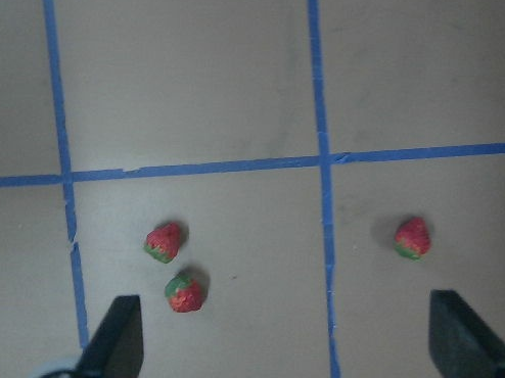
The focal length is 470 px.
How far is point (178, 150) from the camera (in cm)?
44.5
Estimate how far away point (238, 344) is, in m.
0.461
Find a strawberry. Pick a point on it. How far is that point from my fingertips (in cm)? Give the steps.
Where the fingertips would meet: pixel (282, 305), depth ≈ 16.0 cm
Strawberry: pixel (412, 240), depth ≈ 42.2 cm
Forward = object depth - fingertip depth = 42.2 - 16.0 = 26.2 cm
Right of the fingertips ≈ 13.5 cm
Down from the fingertips ≈ 3.7 cm
Total distance = √(forward² + right² + down²) = √(26.2² + 13.5² + 3.7²) = 29.7 cm
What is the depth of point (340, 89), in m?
0.437
